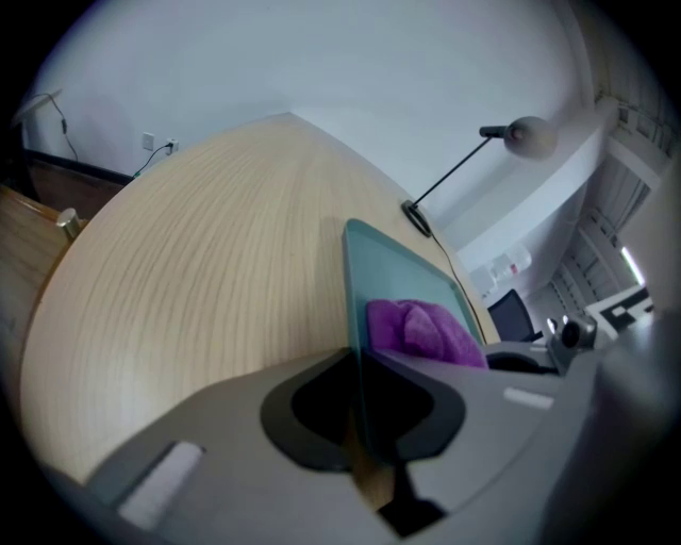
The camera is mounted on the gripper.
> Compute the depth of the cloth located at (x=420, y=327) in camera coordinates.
~111 mm.
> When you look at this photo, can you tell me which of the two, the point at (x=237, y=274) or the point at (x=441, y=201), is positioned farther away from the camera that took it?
The point at (x=441, y=201).
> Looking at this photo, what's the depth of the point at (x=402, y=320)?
~121 mm.
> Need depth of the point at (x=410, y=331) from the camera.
~111 mm.
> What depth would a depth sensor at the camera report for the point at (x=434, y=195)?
~825 mm.
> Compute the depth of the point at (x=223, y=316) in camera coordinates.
~64 mm.
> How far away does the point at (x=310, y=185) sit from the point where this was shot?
~187 mm.
